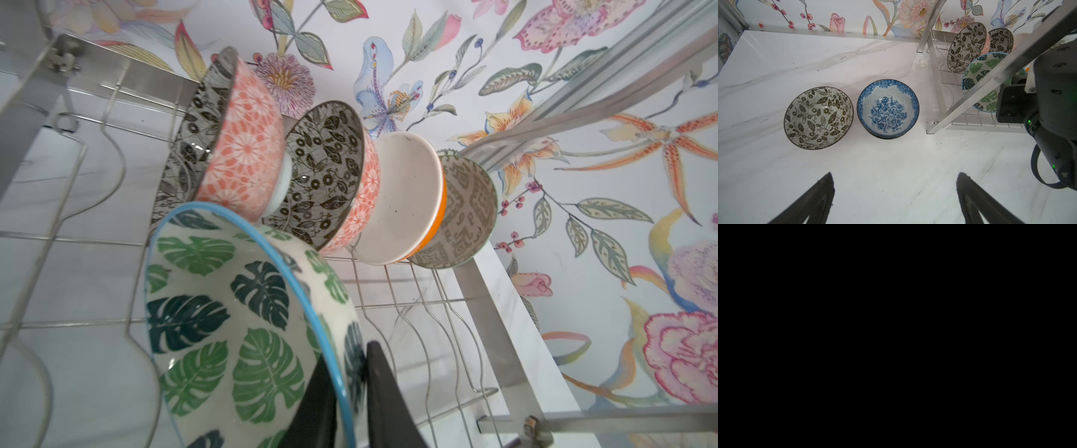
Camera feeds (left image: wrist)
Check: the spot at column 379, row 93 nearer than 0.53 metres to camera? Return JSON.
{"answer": true}

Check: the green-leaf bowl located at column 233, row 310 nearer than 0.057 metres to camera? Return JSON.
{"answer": false}

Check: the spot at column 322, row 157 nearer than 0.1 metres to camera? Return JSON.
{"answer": false}

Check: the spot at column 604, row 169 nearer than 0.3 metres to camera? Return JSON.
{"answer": false}

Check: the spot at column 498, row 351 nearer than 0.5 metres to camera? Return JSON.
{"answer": true}

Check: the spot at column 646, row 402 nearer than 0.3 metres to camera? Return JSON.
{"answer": false}

